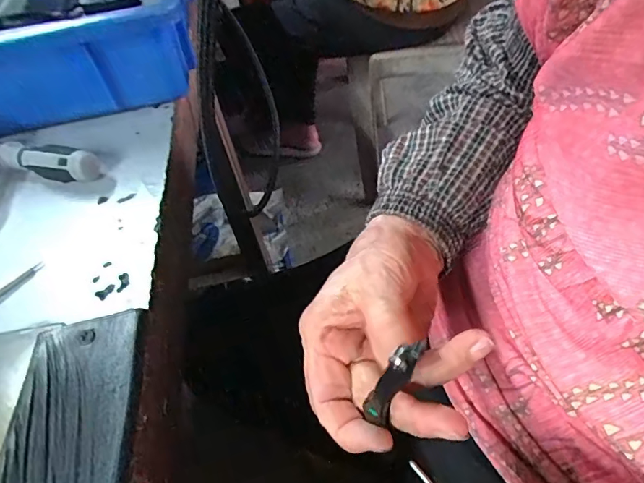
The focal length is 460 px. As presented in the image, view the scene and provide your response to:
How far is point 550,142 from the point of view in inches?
8.26

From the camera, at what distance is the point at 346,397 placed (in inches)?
9.00

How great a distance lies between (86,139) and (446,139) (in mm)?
282

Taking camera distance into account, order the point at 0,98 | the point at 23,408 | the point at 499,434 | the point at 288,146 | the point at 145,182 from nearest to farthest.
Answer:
1. the point at 23,408
2. the point at 499,434
3. the point at 145,182
4. the point at 0,98
5. the point at 288,146

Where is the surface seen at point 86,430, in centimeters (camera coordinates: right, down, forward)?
(-9.2, 7.4, 18.7)

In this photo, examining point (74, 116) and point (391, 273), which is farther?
point (74, 116)

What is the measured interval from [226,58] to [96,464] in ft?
3.271

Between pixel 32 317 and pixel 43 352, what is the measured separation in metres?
0.045

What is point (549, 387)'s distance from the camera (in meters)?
0.244

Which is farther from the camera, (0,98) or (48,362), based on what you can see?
(0,98)

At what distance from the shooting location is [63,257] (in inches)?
11.07

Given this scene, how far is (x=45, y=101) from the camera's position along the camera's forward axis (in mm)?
375

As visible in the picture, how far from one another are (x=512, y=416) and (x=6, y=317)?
0.285 m

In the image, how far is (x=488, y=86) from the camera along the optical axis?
1.118ft

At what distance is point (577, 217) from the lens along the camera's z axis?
0.642 ft

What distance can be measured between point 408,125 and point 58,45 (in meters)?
1.274

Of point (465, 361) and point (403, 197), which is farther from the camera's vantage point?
point (403, 197)

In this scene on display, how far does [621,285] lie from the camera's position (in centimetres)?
18.3

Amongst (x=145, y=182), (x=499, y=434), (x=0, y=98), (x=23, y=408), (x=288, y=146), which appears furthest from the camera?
(x=288, y=146)

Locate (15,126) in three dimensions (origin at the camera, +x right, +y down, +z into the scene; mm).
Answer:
(-245, -92, 386)

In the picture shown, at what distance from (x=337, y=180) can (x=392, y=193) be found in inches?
43.76

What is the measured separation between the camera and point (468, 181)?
30.0cm

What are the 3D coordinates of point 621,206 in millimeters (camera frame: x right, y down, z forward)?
(121, -14, 180)
